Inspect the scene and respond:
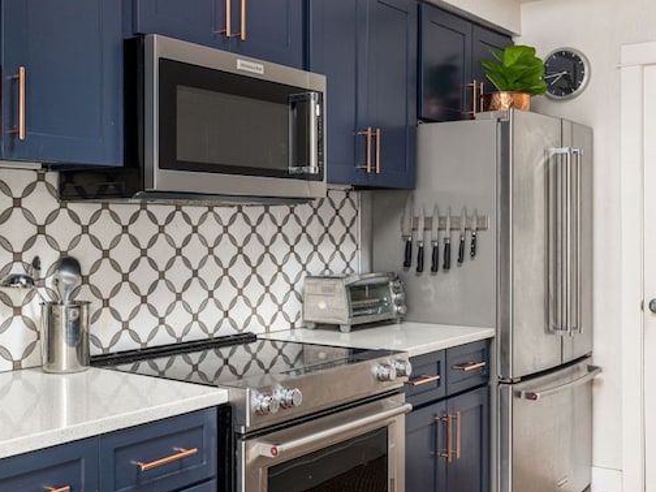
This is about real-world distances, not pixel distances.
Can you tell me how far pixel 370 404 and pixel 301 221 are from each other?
103 centimetres

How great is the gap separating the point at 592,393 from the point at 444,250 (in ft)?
3.90

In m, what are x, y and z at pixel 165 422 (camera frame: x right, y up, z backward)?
(-0.39, -0.42, -1.98)

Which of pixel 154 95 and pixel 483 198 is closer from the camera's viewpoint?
pixel 154 95

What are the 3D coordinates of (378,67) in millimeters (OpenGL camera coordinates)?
(200, 715, -3260)

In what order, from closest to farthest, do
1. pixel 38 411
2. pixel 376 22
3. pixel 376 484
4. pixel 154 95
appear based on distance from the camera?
pixel 38 411 → pixel 154 95 → pixel 376 484 → pixel 376 22

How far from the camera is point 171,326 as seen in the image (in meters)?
2.83

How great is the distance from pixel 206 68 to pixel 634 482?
290 cm

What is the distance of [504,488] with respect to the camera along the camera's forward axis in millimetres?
3388

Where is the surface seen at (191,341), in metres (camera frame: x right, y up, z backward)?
(-0.47, -0.33, -2.90)

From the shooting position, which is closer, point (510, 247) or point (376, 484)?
point (376, 484)

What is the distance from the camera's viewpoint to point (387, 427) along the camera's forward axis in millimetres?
2713

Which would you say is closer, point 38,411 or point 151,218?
point 38,411

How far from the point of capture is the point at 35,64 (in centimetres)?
202

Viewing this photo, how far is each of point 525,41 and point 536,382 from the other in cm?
181

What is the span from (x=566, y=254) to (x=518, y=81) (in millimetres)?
802

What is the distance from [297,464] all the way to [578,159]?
2.10 meters

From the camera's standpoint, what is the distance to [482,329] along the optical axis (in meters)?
3.37

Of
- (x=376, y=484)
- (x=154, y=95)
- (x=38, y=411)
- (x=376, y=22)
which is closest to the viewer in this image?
(x=38, y=411)

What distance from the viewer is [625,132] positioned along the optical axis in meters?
3.93

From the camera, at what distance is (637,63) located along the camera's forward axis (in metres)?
3.89

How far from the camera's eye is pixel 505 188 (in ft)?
11.0

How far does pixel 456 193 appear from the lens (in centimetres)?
348
